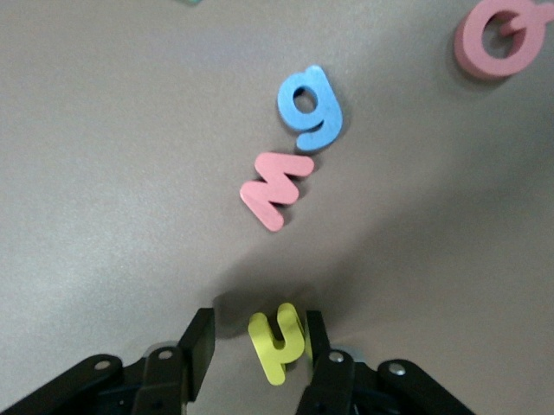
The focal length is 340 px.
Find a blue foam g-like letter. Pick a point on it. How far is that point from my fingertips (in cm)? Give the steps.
Where the fingertips would meet: at (258, 338), depth ≈ 16.4 cm
Blue foam g-like letter: at (320, 125), depth ≈ 14.7 cm
Ahead = object depth - fingertip depth = 14.7 - 16.4 = -1.7 cm
Right of the fingertips ≈ 2.8 cm
Down from the fingertips ≈ -10.0 cm
Straight-line distance = √(ahead² + right² + down²) = √((-1.7)² + 2.8² + (-10.0)²) = 10.5 cm
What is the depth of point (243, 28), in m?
0.146
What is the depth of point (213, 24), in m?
0.147
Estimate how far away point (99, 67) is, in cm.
15.0
